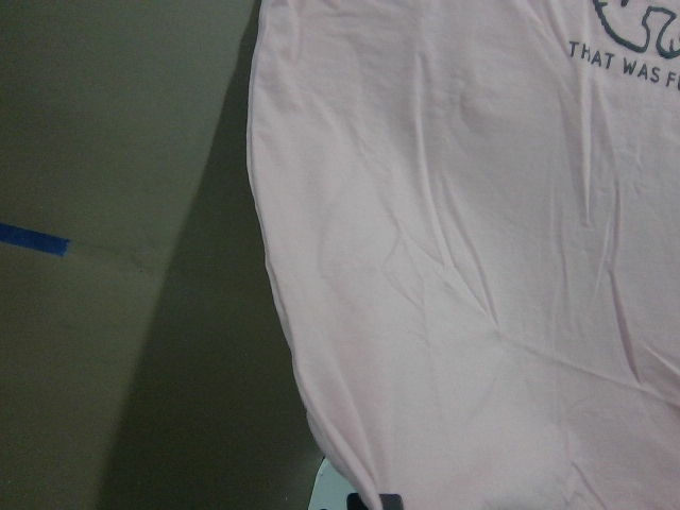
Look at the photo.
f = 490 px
> What's the range from the camera to point (383, 52)?
That's 29.5 cm.
> distance point (472, 248) and point (622, 356)
That's roughly 12.7 cm.
> What depth would a depth sensor at the camera report for point (139, 386)?
It's 28.9 cm away.
> What's the depth to point (622, 356)?
32.2 cm from the camera.
> What's the camera depth reading for point (472, 248)?
About 30.1 cm from the camera.
> Say whether point (406, 169) is located less than 10 cm from the camera that shot this. Yes or no?
no
